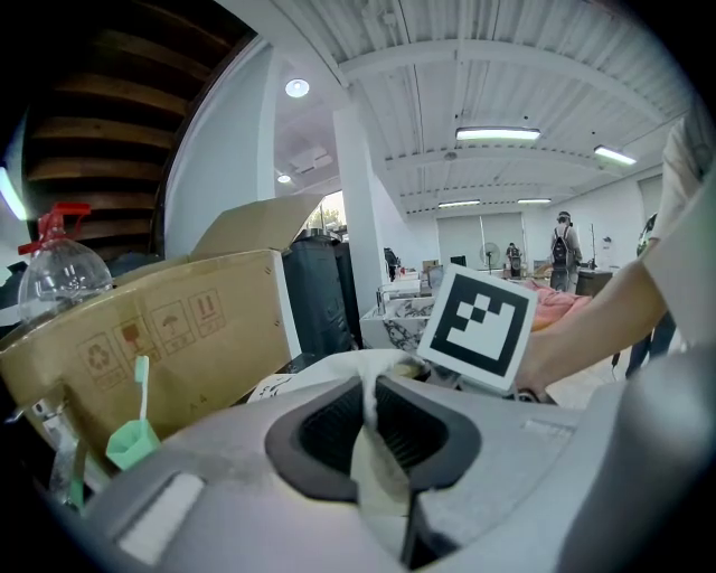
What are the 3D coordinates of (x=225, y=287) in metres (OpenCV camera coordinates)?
(-0.232, -0.007, 0.240)

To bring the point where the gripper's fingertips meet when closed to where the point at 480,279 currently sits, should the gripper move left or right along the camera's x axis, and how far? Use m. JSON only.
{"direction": "right", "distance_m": 0.068}

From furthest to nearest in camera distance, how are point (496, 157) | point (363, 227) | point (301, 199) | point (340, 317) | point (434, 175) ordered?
point (434, 175), point (496, 157), point (363, 227), point (340, 317), point (301, 199)

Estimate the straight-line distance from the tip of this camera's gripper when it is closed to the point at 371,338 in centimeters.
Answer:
76.5

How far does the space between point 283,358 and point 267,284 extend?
19.4cm

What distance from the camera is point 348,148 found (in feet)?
3.90

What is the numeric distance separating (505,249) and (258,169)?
639.5 centimetres

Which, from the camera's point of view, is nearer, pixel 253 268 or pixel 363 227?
pixel 253 268

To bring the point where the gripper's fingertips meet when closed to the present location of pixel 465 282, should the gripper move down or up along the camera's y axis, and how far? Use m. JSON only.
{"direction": "up", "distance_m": 0.059}

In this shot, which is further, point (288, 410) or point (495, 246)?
point (495, 246)

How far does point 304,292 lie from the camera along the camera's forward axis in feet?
2.94

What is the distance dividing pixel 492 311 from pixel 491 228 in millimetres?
6251

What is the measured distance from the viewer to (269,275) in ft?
1.08

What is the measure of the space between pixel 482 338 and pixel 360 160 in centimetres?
155.0

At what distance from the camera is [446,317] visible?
0.10 m

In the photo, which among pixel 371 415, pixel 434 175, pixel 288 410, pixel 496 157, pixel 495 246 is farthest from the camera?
pixel 495 246

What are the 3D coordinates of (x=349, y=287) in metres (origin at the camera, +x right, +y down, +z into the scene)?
(-0.116, -0.036, 1.516)

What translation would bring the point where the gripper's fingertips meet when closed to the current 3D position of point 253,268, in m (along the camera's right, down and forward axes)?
(-0.218, -0.098, 0.181)

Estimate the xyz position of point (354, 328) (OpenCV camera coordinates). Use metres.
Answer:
(-0.077, 0.344, 1.527)

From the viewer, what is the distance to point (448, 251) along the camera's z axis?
510.8 cm

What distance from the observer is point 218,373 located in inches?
8.87

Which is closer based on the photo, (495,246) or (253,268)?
(253,268)

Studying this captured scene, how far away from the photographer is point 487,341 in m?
0.09

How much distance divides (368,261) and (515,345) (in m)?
1.26

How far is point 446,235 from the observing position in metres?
5.00

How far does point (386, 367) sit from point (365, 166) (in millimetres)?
1504

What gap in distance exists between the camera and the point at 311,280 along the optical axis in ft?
3.01
